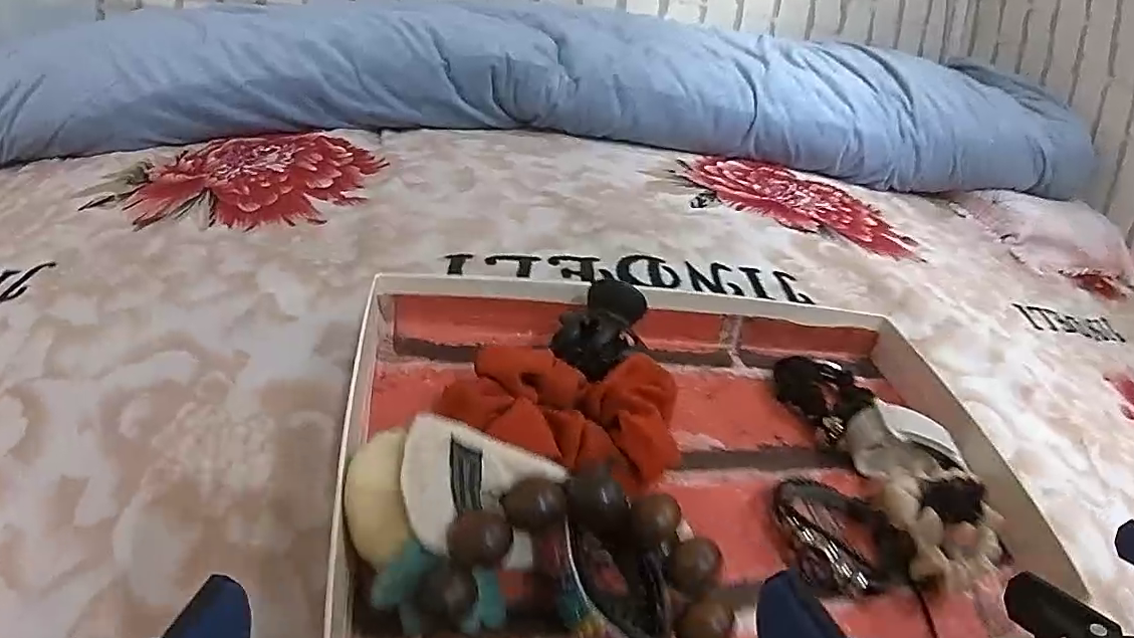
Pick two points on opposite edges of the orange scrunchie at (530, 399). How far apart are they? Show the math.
Real size ≈ 8.3 cm
Edges: (474, 375), (669, 428)
Size in pixels = √((669 - 474)² + (428 - 375)²) = 202 px
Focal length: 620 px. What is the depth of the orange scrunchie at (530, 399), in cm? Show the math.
Distance = focal length · real size / size in pixels = 620 · 8.3 / 202 = 25.5 cm
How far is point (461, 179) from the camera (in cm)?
54.3
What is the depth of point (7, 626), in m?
0.169
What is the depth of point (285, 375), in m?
0.300
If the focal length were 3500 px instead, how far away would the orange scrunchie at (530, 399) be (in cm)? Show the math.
Distance = focal length · real size / size in pixels = 3500 · 8.3 / 202 = 143.8 cm
